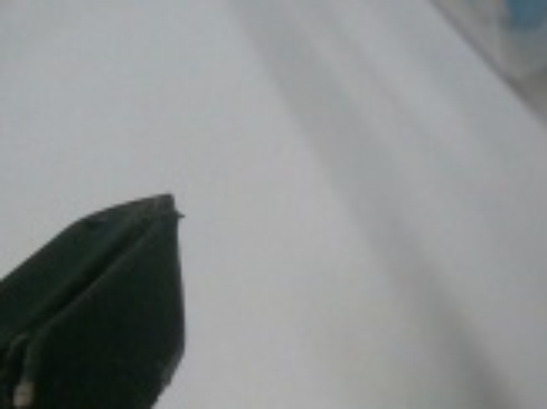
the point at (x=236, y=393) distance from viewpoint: 19.8 centimeters.
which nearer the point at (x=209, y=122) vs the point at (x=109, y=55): The point at (x=209, y=122).
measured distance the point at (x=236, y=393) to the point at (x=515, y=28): 12.2 centimeters.
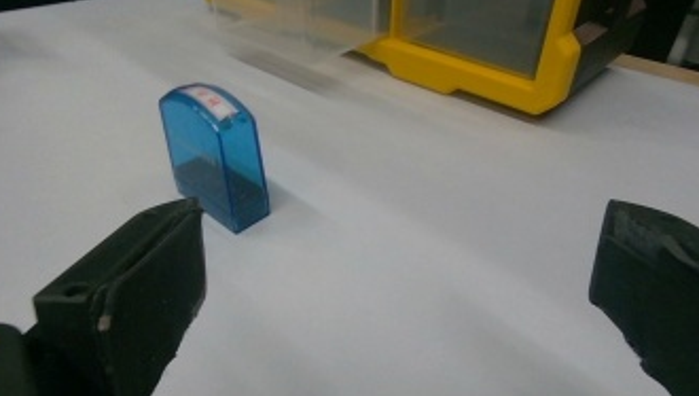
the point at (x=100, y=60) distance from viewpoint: 38.0 centimeters.
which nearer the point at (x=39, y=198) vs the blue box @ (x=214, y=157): The blue box @ (x=214, y=157).
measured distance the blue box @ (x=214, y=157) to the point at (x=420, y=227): 9.8 centimeters.
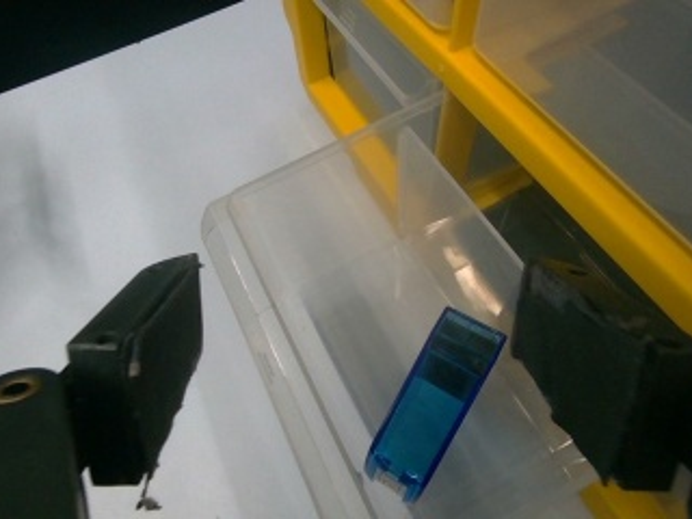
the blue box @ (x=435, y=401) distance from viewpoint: 14.3 centimeters.
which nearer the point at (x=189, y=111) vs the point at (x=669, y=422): The point at (x=669, y=422).
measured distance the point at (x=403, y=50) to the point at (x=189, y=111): 19.6 centimeters.
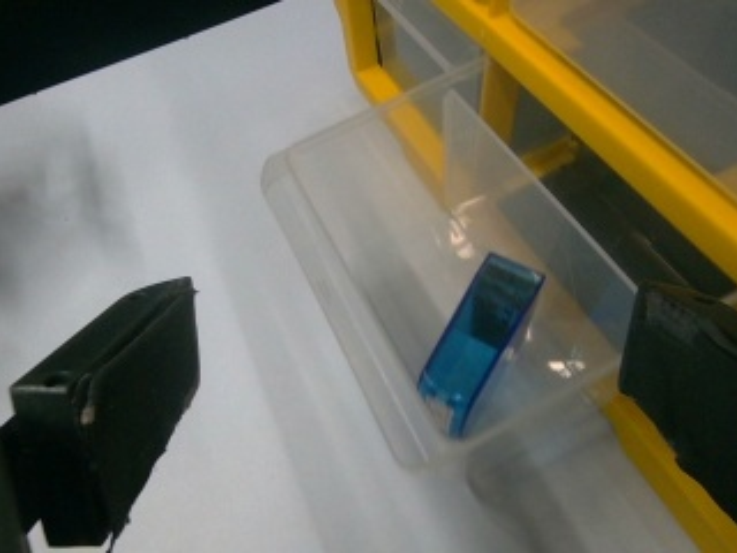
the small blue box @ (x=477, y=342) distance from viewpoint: 16.3 centimeters.
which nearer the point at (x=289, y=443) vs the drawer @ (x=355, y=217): The point at (x=289, y=443).
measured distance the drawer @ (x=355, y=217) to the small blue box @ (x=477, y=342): 14.2 centimeters.
